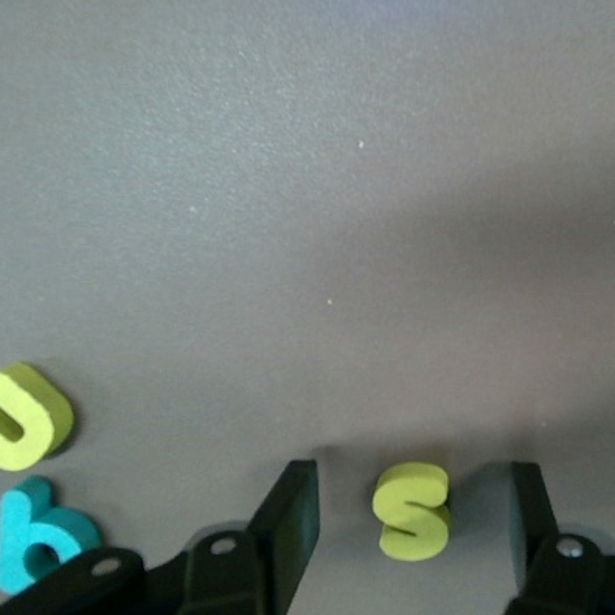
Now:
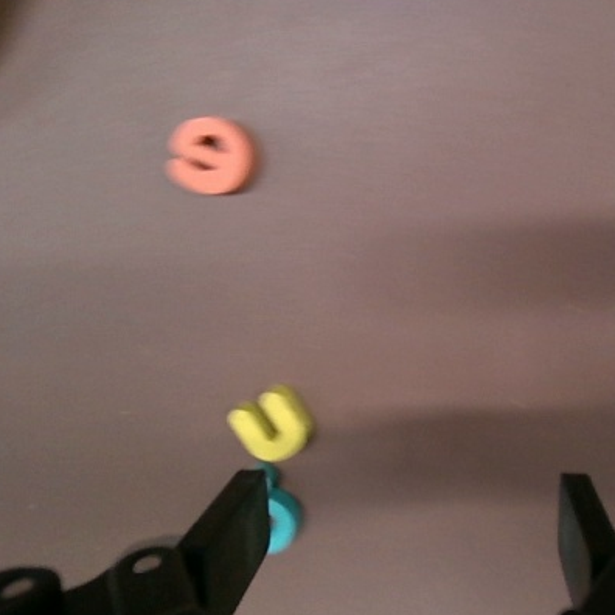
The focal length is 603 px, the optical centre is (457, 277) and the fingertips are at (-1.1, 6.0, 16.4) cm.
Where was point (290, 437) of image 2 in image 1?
[37, 432]
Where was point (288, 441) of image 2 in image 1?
[36, 438]
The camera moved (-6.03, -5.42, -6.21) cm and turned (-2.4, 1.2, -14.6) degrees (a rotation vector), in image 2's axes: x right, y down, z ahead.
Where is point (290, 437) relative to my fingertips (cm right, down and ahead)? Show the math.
Match in image 1: (37, 432)
Lens distortion: small
Without the rotation = (37, 432) rotated by (2.4, -1.2, 14.6) degrees = (-2, 295)
Shift in x = -2 - 290 = -292 px
Pixels from centre = -2 - 457 = -459 px
Depth = (focal length * move right - pixels from centre * move ahead) / shift = (603 * (-6.03) - (-459) * (-6.21)) / (-292) = (-3636.09 - 2850.39) / (-292) = -6486.48 / (-292) = 22.2 cm
Right of the camera = (x - centre x) * depth / focal length = (290 - 457) * 22.2 / 603 = -6.1 cm
Down from the camera = (y - centre y) * depth / focal length = (437 - 277) * 22.2 / 603 = 5.9 cm
From the fingertips = (right, down, depth) - fingertips = (-6.1, 5.9, 22.2) - (-1.1, 6.0, 16.4) = (-5.0, -0.1, 5.8) cm
Between the fingers? no
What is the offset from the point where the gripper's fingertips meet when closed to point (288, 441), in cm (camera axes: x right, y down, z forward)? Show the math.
Match in image 1: (36, 438)
Lens distortion: small
Without the rotation = (36, 438) rotated by (2.4, -1.2, 14.6) degrees = (-4, 300)
Shift in x = -4 - 288 = -292 px
Pixels from centre = -4 - 457 = -461 px
Depth = (focal length * move right - pixels from centre * move ahead) / shift = (603 * (-6.03) - (-461) * (-6.21)) / (-292) = (-3636.09 - 2862.81) / (-292) = -6498.9 / (-292) = 22.3 cm
Right of the camera = (x - centre x) * depth / focal length = (288 - 457) * 22.3 / 603 = -6.2 cm
Down from the camera = (y - centre y) * depth / focal length = (441 - 277) * 22.3 / 603 = 6.1 cm
From the fingertips = (right, down, depth) - fingertips = (-6.2, 6.1, 22.3) - (-1.1, 6.0, 16.4) = (-5.1, 0.1, 5.9) cm
Between the fingers? no
